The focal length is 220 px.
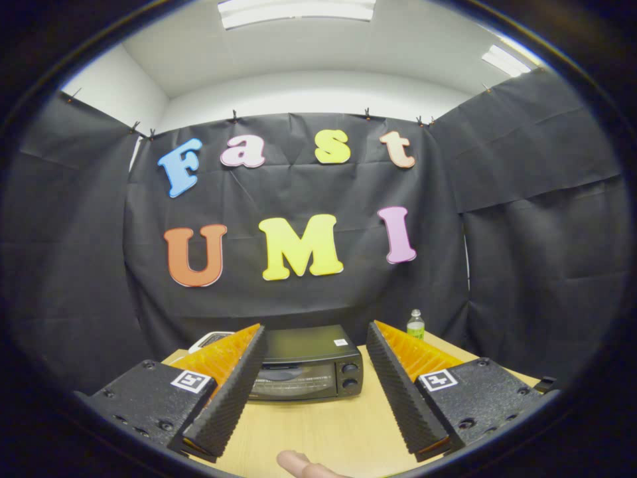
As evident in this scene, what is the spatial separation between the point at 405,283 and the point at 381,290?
14.1cm

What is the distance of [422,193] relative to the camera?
3.695 ft

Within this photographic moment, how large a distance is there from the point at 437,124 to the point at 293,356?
5.765ft

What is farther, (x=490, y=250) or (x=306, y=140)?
(x=306, y=140)

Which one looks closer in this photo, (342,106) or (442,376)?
(442,376)

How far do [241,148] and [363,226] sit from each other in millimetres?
850

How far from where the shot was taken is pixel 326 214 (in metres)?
1.050

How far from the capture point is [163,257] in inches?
33.15

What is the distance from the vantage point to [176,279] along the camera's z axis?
32.35 inches

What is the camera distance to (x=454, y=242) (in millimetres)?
1045

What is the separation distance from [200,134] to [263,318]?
1308 millimetres

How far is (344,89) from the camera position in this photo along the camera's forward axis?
4.506 feet

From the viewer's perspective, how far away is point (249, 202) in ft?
3.313

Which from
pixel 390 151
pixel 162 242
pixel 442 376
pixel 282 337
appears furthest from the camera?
pixel 390 151

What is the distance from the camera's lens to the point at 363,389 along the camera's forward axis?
1.484 ft

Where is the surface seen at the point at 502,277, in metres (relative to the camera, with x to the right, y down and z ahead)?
(0.913, 0.203, 0.769)

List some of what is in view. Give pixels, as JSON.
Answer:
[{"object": "desk", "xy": [319, 425]}]

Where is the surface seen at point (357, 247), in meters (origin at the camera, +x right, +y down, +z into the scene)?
(0.185, 0.044, 1.007)
